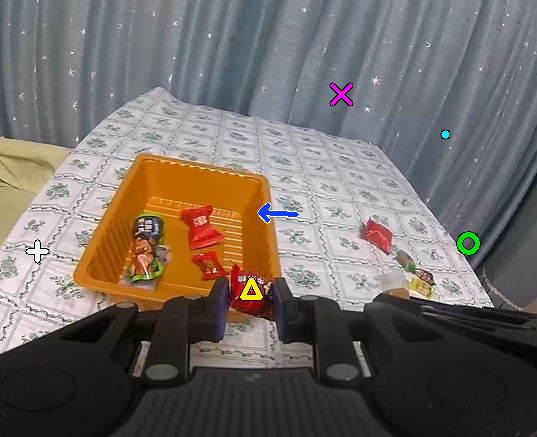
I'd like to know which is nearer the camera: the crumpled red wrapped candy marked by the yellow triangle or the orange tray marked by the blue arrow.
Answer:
the crumpled red wrapped candy
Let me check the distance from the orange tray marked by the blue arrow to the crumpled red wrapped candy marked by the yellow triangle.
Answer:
308 mm
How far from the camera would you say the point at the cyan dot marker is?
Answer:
1029 mm
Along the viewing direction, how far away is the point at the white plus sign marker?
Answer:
327 mm
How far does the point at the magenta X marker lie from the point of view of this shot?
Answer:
971 mm
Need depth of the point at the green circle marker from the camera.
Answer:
1387 mm
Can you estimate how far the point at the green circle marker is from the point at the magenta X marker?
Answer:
1069 mm
